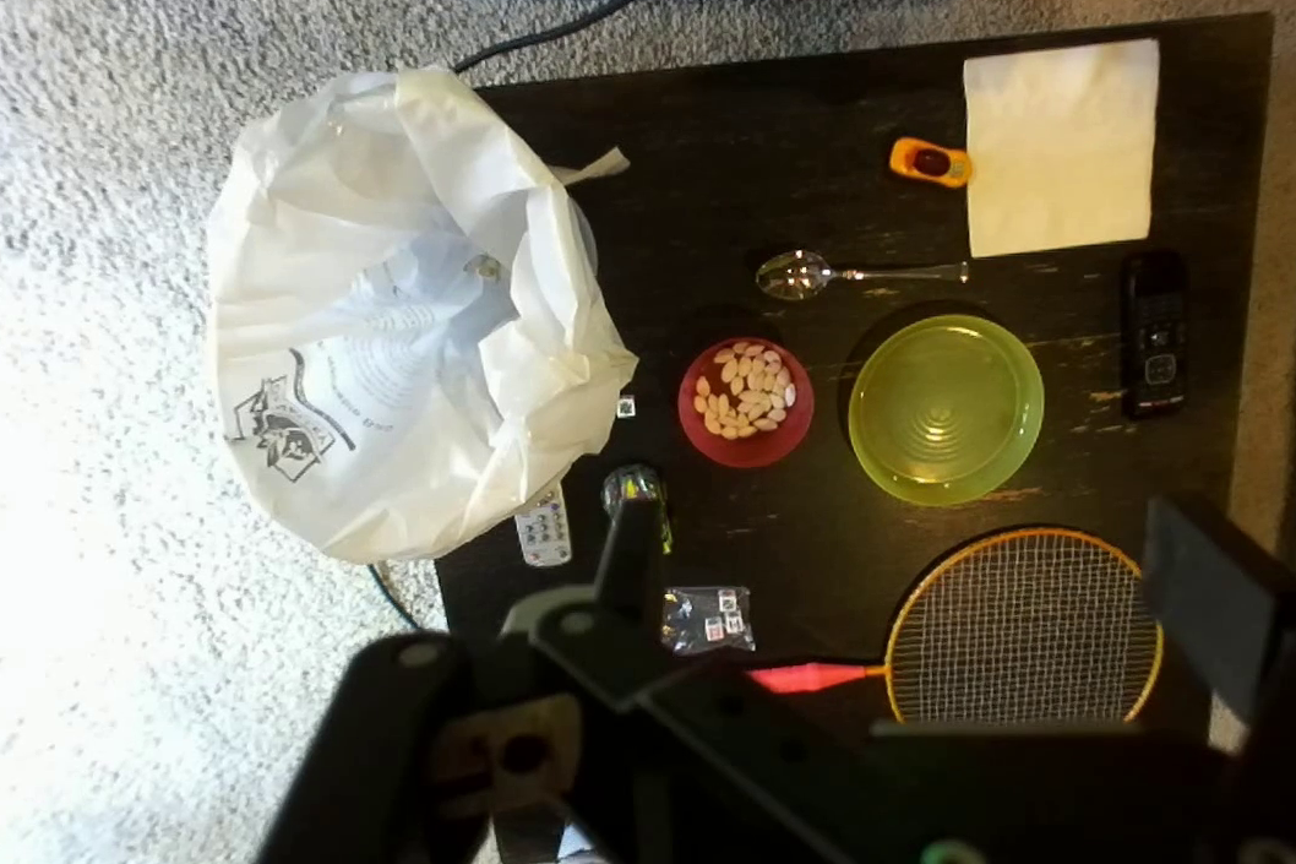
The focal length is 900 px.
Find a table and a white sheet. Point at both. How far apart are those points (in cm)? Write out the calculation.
Table: at (731, 130), depth ≈ 76.9 cm
White sheet: at (1058, 147), depth ≈ 78.1 cm
Gap in the image plane ≈ 28.4 cm
Depth gap = 78.1 − 76.9 = 1.2 cm
Straight-line distance = √(gap in the image plane² + depth gap²) = √(28.4² + 1.2²) = 28.4 cm
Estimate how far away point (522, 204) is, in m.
0.59
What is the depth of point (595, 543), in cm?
88.6
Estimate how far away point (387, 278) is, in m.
0.68
